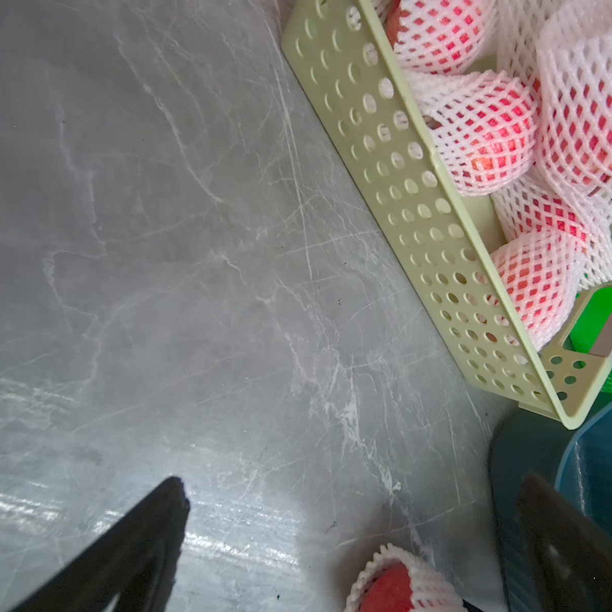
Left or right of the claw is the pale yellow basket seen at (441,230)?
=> right
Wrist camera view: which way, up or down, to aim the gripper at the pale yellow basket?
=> up
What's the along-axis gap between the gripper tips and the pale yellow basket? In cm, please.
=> 12.4 cm
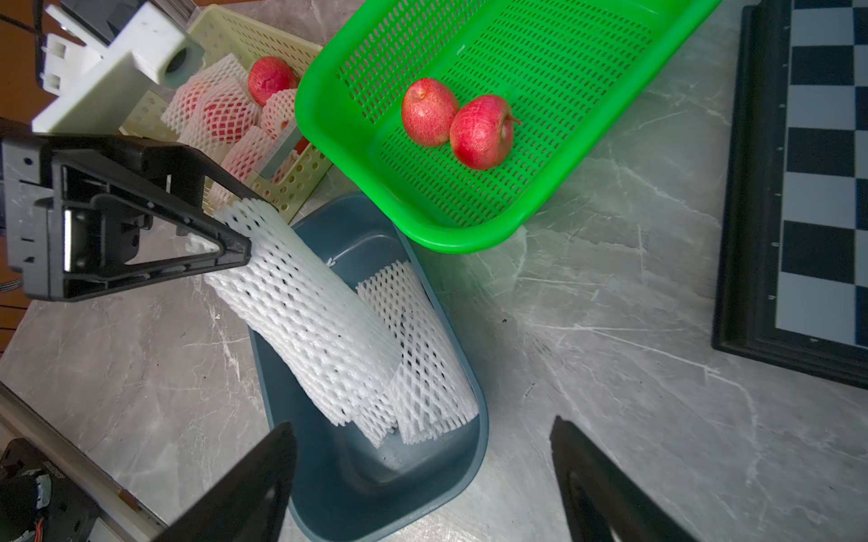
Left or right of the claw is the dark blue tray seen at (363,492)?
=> left
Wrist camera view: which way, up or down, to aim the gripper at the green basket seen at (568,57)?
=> up
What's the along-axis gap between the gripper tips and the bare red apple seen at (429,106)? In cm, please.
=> 27.3 cm
